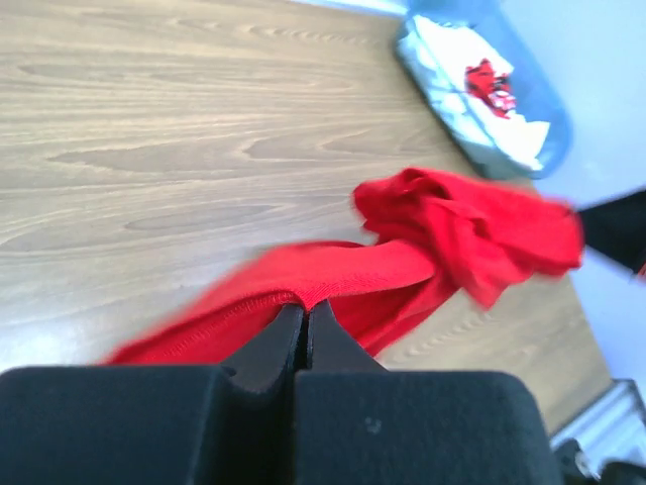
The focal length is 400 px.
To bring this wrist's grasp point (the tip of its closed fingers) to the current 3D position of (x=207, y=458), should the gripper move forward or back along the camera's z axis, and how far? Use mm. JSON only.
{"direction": "back", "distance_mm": 112}

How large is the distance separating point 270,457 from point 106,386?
3.6 centimetres

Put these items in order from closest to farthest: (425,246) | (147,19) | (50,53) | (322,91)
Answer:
(425,246)
(50,53)
(147,19)
(322,91)

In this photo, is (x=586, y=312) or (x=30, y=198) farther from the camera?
(x=586, y=312)

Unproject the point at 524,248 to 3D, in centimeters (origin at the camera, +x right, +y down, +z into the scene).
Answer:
(13.6, 0.0, 26.8)

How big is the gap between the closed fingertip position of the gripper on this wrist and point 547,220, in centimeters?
22.0

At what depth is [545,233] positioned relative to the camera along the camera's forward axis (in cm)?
28.0

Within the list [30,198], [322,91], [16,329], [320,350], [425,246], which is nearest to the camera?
[320,350]

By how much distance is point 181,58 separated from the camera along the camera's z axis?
0.45 metres

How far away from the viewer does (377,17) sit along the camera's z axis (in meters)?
0.65

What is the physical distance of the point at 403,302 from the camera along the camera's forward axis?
0.821ft

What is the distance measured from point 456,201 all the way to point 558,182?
1.975 ft

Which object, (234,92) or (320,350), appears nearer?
(320,350)

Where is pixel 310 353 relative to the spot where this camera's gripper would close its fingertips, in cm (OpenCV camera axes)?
(0.3, 0.4, -6.2)

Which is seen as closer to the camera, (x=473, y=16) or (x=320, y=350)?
(x=320, y=350)

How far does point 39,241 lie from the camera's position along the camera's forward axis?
333mm

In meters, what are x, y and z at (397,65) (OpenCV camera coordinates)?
(0.116, -0.294, 0.635)

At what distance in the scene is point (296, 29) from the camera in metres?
0.55

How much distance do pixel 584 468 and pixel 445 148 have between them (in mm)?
520

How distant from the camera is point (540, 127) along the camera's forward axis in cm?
71.4

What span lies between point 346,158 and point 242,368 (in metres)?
0.47

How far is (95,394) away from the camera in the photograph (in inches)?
1.26

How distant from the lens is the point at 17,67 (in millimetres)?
362

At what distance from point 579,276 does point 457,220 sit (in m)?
0.61

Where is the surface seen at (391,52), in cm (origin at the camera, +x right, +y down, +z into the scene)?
(10.6, -31.7, 63.7)

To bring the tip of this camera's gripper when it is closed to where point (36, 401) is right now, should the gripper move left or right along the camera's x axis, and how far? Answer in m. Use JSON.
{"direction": "left", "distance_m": 0.017}

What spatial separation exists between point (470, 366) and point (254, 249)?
33.2cm
